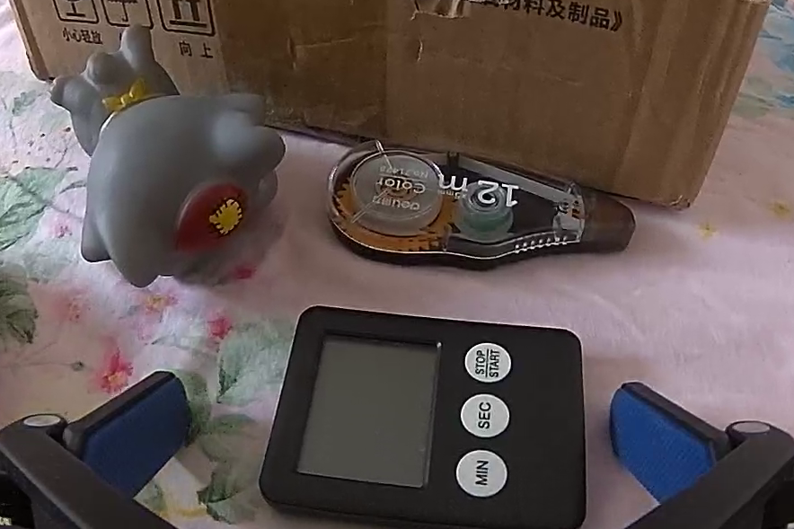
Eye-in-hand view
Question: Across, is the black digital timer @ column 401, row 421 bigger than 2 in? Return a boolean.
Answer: true

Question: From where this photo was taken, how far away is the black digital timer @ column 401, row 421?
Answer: 5.6 in

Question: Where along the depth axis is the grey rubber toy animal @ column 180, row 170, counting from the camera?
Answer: 6.0 in

